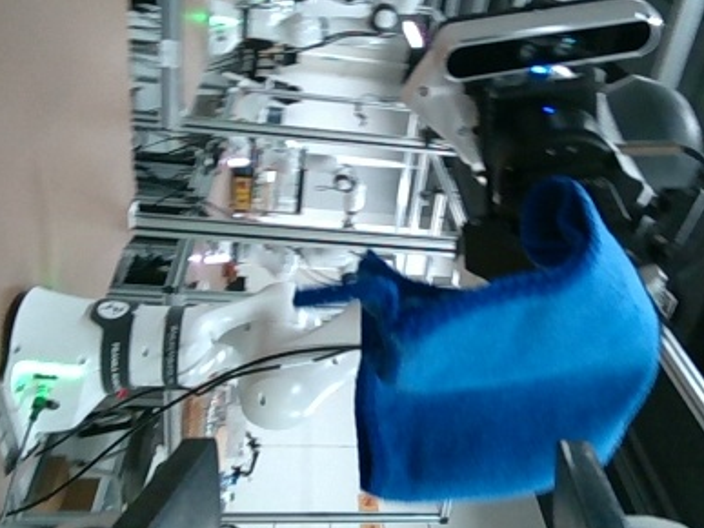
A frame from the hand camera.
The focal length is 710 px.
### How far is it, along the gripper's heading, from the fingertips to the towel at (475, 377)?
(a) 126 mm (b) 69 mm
b

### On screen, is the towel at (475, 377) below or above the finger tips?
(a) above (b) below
a

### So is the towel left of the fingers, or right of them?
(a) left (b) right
b

